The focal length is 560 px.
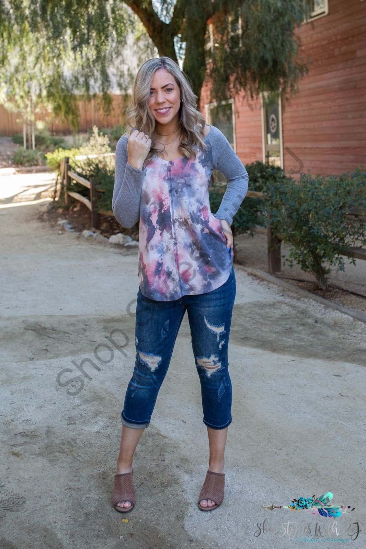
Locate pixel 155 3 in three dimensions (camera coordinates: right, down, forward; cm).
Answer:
(-45, -440, 916)

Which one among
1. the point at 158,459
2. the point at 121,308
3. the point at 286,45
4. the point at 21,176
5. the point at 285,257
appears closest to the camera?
the point at 158,459

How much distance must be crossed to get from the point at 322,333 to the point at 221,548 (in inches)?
106

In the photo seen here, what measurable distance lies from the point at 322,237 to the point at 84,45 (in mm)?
5862

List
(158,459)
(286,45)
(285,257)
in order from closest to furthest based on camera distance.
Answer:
(158,459)
(285,257)
(286,45)

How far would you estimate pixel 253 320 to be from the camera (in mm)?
4852

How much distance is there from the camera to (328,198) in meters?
5.08

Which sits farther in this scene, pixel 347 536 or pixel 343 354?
pixel 343 354

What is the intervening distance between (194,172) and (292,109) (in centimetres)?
1037

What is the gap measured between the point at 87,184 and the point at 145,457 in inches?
315

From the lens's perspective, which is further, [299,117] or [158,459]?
[299,117]

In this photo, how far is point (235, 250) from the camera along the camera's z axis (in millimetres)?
7492

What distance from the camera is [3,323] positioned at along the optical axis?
4.64 m

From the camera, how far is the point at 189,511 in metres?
2.25

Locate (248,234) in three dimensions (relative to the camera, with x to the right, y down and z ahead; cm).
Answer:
(84, -51, 723)

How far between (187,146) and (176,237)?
348 mm

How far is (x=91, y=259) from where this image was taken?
7.56 meters

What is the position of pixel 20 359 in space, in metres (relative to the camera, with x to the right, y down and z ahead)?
(-1.12, 0.59, 3.87)

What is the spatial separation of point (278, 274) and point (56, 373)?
3.45 m

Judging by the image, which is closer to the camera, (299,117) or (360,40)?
(360,40)

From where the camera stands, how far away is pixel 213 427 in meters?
2.30

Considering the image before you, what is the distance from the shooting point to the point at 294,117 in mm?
11766

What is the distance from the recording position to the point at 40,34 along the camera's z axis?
9.34 metres
